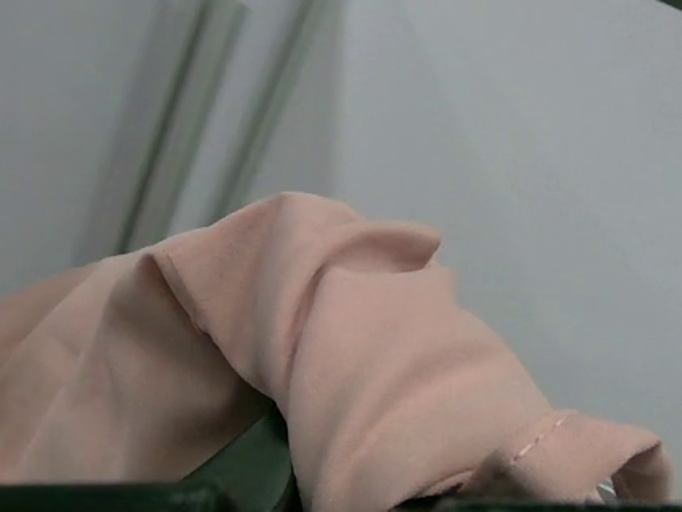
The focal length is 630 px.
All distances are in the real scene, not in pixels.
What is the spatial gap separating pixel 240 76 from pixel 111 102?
6.73 inches

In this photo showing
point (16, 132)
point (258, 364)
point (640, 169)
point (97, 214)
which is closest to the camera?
point (258, 364)

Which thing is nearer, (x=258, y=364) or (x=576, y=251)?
(x=258, y=364)

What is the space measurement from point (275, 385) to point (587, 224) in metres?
0.58

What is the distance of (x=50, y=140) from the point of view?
0.43 m

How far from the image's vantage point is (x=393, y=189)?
64.9 centimetres

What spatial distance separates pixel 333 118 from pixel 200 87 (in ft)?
0.61

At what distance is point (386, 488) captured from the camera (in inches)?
2.84

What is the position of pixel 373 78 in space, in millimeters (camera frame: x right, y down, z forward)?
(33, -179, 647)

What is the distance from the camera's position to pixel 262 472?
0.08m

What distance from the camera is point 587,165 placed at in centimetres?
61.3

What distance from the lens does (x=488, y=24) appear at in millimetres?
620

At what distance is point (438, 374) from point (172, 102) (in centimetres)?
46.3

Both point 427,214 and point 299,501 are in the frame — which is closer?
point 299,501

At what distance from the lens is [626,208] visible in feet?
2.00

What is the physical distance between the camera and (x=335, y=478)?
0.246 feet

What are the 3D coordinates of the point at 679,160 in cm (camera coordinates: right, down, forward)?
(31.9, -9.0, 59.7)

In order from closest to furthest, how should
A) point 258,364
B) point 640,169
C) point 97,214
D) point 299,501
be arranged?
point 299,501 → point 258,364 → point 97,214 → point 640,169

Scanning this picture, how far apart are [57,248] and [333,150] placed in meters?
0.30

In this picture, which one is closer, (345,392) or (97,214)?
(345,392)

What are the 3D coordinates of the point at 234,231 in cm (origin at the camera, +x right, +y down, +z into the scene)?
(-1.9, -0.4, 11.4)

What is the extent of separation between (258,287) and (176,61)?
428 mm

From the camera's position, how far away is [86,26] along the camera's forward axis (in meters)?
0.43
